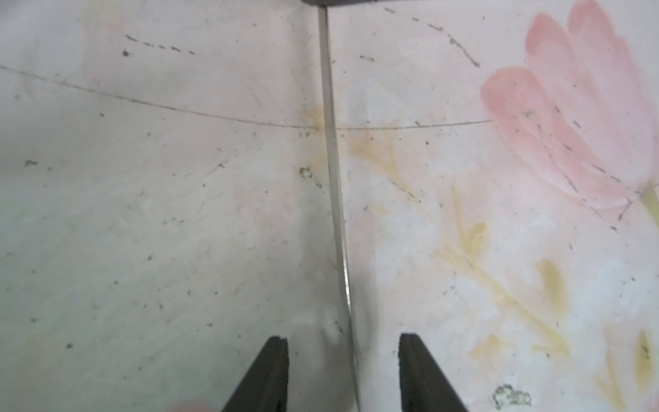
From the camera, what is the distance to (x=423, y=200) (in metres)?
0.12

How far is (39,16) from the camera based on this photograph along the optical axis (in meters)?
0.10

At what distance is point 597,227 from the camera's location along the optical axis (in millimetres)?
144

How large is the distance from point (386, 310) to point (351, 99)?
0.249ft

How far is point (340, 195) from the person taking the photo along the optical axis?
0.12m

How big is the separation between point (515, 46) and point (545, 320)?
116mm

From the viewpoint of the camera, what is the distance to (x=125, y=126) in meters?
0.10

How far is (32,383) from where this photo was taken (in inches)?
3.74

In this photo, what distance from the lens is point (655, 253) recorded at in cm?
15.1

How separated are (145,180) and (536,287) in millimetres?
155

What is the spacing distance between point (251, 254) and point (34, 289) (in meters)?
0.06

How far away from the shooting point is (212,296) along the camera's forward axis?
10.6 cm

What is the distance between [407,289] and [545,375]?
7.0 centimetres

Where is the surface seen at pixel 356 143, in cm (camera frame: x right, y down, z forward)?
(1.1, -2.3, 12.0)

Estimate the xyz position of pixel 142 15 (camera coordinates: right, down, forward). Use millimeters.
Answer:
(-64, -61, 105)

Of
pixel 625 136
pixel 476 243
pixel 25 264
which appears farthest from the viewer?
pixel 625 136

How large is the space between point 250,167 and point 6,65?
0.08 m

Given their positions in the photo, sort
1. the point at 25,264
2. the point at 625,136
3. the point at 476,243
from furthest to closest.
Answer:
the point at 625,136 → the point at 476,243 → the point at 25,264

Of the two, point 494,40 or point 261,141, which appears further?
point 494,40

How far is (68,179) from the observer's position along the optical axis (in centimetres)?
9.9

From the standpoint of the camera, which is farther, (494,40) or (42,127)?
(494,40)

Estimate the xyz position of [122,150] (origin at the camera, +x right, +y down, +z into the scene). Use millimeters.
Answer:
(-65, -17, 102)

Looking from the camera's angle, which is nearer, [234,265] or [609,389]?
[234,265]
